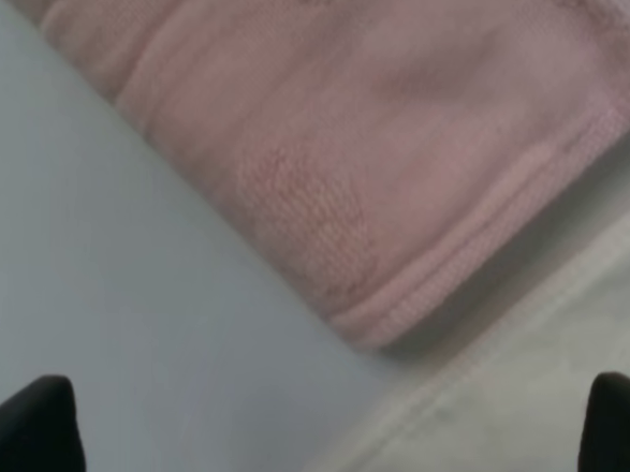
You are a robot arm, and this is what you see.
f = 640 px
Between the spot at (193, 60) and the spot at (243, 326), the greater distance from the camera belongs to the spot at (243, 326).
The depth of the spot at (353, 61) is 0.145 m.
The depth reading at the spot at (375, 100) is 0.147 m.
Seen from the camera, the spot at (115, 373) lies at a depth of 0.181 m.
